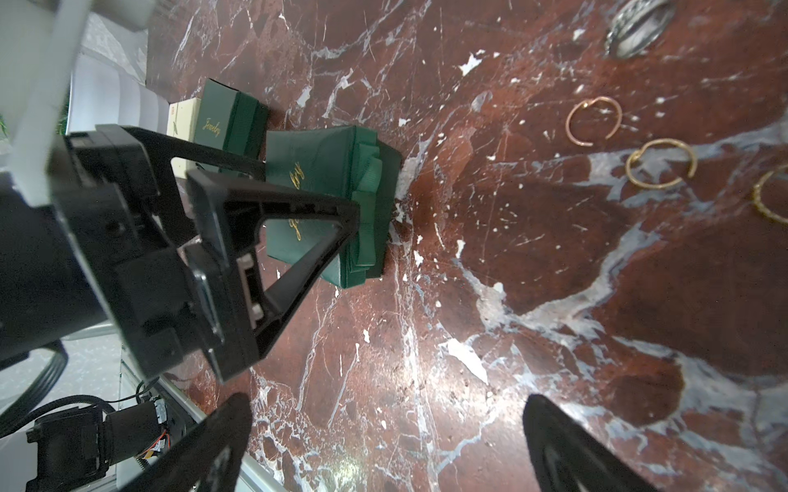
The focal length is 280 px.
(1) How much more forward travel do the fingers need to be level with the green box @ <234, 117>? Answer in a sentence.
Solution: Depth-wise, along the approach, the green box @ <234, 117> lies in front of the fingers by 0.227 m.
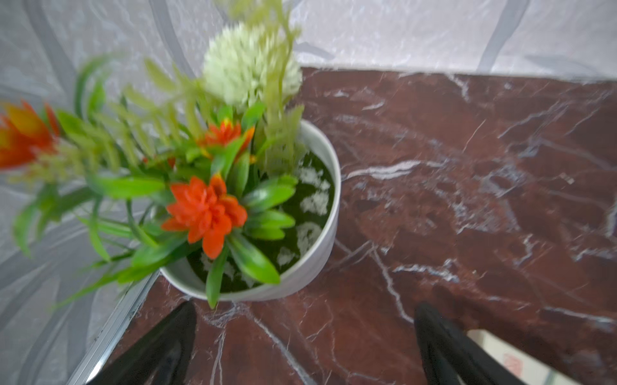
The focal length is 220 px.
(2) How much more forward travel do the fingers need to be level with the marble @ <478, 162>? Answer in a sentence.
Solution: Depth-wise, along the approach, the marble @ <478, 162> lies in front of the fingers by 0.173 m.
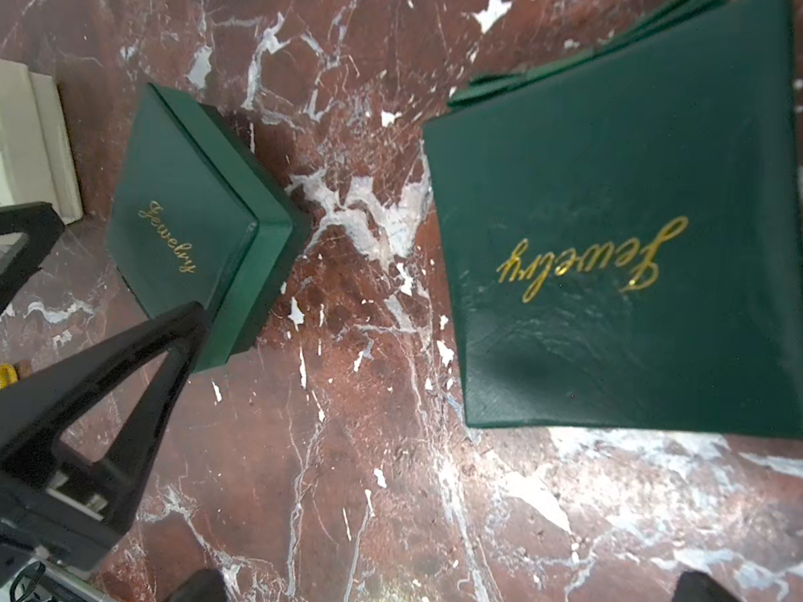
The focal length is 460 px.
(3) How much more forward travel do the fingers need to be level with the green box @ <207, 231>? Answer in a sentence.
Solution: Depth-wise, along the approach, the green box @ <207, 231> lies in front of the fingers by 0.122 m.
